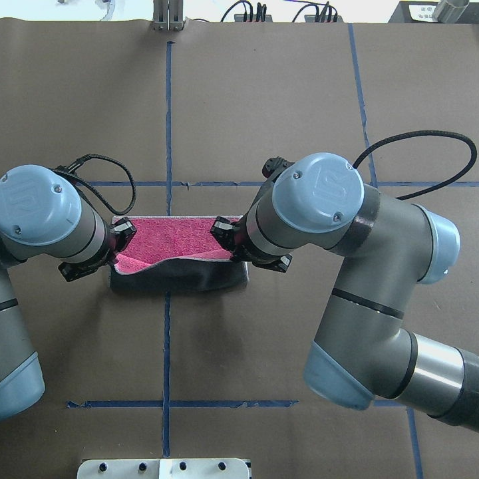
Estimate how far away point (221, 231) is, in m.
0.672
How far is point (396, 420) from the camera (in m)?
0.749
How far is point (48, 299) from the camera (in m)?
0.817
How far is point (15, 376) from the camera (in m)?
0.463
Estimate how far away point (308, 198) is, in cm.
43.1
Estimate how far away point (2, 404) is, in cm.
45.7
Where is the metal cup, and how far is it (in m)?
(446, 11), 1.079 m
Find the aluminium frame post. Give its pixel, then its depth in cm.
(167, 14), 99.2 cm
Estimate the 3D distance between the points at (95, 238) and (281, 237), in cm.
21.5
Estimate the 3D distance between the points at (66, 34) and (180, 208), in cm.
48.7
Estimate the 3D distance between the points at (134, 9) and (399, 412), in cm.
108.5
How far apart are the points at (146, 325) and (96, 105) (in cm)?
47.0
